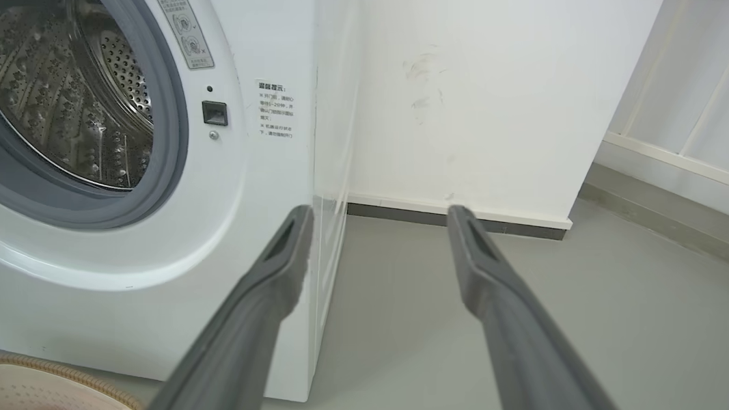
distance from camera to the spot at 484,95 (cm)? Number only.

86.3

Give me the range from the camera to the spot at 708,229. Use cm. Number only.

106.9

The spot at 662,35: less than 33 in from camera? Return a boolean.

false

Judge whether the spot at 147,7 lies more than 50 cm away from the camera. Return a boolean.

false

